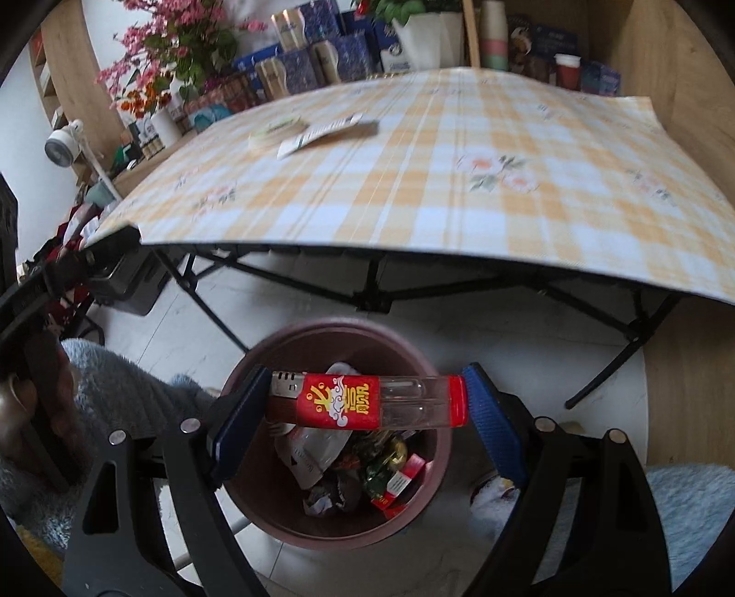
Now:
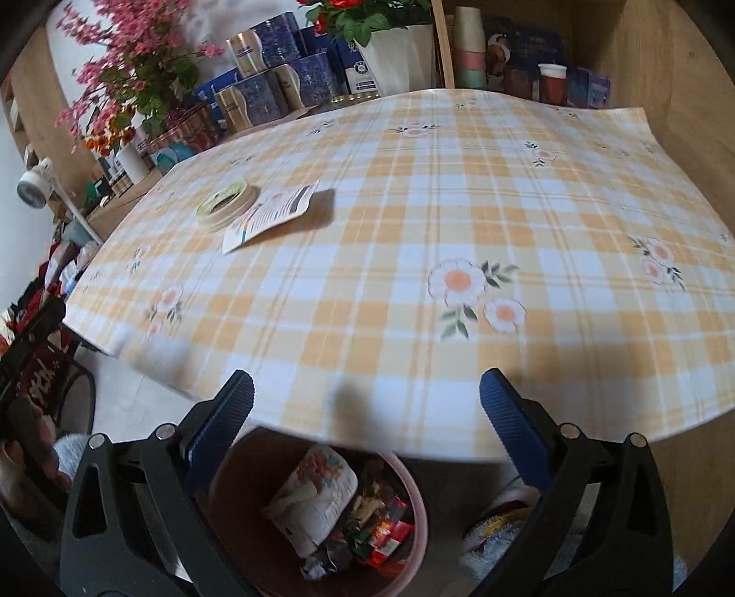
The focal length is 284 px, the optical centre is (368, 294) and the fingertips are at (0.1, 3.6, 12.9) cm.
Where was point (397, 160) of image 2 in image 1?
[430, 107]
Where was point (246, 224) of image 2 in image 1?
[303, 135]
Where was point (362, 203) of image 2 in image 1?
[402, 127]
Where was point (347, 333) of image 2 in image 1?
[395, 186]
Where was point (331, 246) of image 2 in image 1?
[378, 147]
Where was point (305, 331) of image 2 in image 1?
[358, 187]
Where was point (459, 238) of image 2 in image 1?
[482, 144]
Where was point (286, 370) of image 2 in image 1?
[342, 207]
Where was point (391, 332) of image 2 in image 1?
[431, 186]
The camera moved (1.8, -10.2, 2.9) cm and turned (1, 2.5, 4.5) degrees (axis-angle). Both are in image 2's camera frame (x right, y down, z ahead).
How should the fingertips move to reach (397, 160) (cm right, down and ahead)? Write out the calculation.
Same point in image 1: (430, 107)
Lens distortion: too large to triangulate
Depth by eye ≈ 29.5 cm
Right of the camera ≈ 3.3 cm
Down from the camera ≈ -15.3 cm
From the fingertips = (right, down, depth) − fingertips = (3.3, -15.3, 29.5) − (0.1, 3.6, 12.9) = (3.2, -18.9, 16.6) cm
Between the fingers? no
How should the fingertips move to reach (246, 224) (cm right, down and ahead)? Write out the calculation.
Same point in image 1: (303, 135)
Lens distortion: too large to triangulate
Depth by eye ≈ 25.3 cm
Right of the camera ≈ -11.8 cm
Down from the camera ≈ -6.9 cm
From the fingertips = (right, down, depth) − fingertips = (-11.8, -6.9, 25.3) − (0.1, 3.6, 12.9) = (-11.9, -10.5, 12.4) cm
Between the fingers? no
